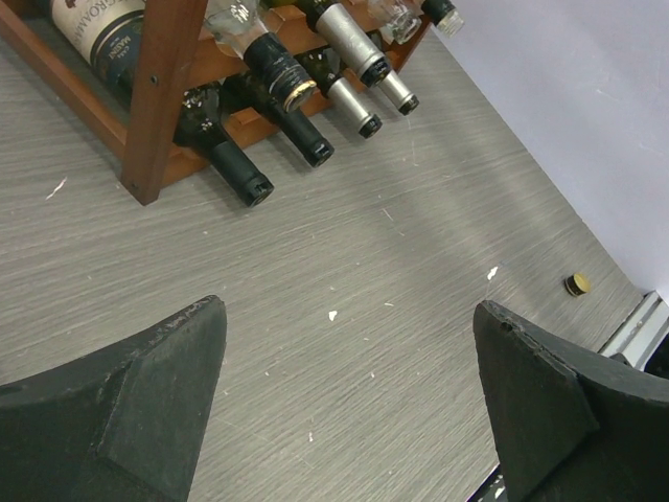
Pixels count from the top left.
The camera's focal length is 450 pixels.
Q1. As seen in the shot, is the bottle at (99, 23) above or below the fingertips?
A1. Above

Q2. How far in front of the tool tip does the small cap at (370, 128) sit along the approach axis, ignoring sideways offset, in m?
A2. 0.361 metres

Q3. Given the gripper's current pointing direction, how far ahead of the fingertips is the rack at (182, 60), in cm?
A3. 17.8 centimetres

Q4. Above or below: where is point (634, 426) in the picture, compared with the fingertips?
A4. Below

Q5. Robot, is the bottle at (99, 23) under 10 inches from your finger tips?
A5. No

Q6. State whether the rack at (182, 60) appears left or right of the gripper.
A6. Left

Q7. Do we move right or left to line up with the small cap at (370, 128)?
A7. Right

